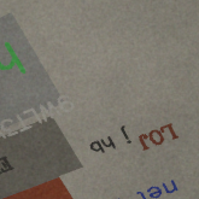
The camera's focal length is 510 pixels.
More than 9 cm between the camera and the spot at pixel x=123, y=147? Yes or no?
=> yes
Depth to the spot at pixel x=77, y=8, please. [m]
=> Looks like 0.170 m.
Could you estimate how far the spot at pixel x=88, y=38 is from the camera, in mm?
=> Approximately 175 mm.
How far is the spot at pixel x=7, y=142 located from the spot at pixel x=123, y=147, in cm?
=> That's roughly 4.4 cm.
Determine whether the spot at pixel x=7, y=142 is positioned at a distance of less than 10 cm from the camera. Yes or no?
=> no
